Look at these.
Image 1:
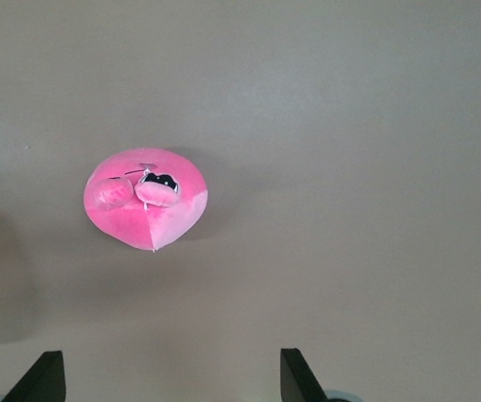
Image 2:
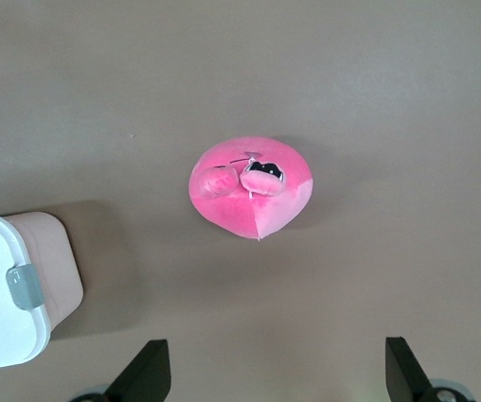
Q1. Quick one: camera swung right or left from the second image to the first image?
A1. right

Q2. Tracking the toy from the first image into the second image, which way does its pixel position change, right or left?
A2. right

